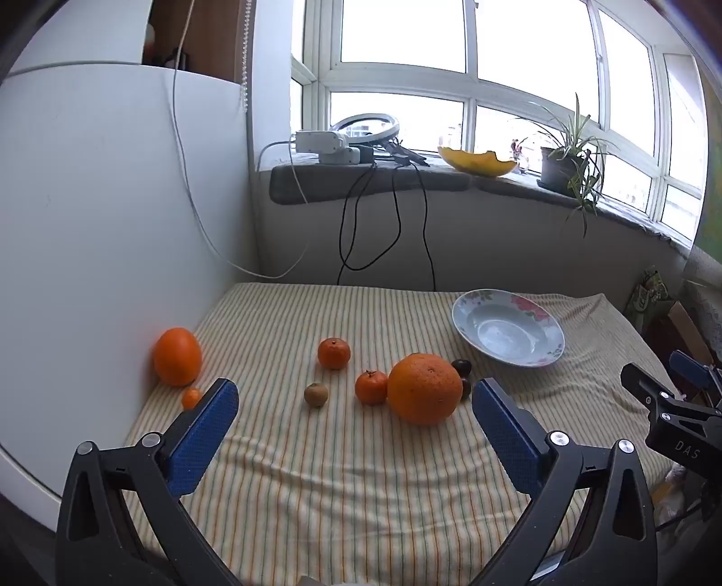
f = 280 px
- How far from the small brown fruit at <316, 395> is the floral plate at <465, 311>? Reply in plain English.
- ~24.6 centimetres
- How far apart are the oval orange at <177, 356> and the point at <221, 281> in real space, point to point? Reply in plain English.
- It comes to 21.7 centimetres.
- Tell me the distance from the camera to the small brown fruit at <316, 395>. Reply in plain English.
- About 27.0 centimetres.
